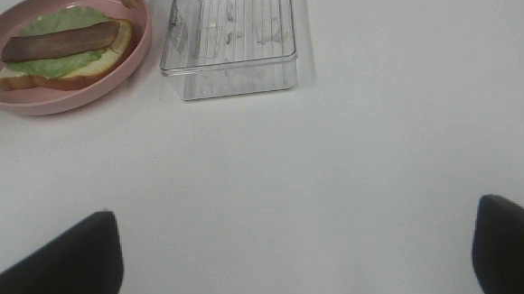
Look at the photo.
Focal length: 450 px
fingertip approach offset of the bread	36.2 centimeters
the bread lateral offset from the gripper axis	Left 19.8 centimeters
